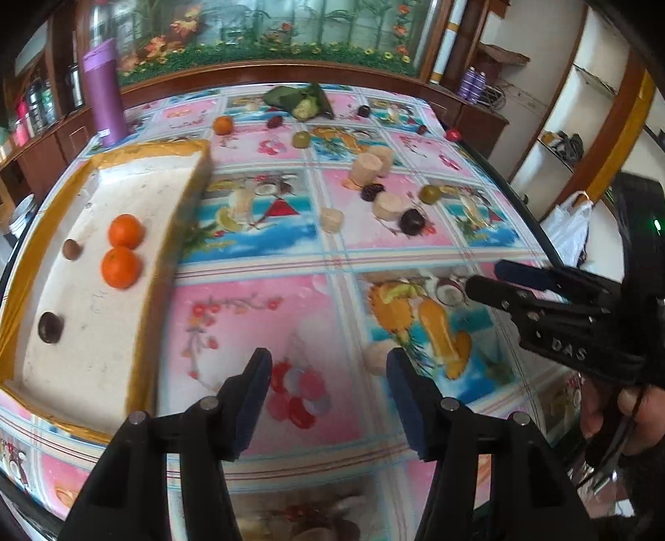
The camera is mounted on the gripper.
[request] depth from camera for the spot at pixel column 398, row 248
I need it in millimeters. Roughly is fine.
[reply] 234
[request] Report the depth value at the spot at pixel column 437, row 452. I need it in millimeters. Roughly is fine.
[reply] 58
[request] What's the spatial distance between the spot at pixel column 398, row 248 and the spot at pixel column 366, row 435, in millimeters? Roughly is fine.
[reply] 162
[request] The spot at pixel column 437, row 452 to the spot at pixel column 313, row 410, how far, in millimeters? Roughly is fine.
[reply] 98
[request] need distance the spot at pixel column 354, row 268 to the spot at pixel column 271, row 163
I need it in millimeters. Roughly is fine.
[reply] 173
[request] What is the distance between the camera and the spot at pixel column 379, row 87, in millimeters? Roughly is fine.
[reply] 1083
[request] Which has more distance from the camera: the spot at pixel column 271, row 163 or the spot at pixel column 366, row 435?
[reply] spot at pixel column 271, row 163
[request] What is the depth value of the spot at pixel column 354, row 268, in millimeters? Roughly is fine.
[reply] 212
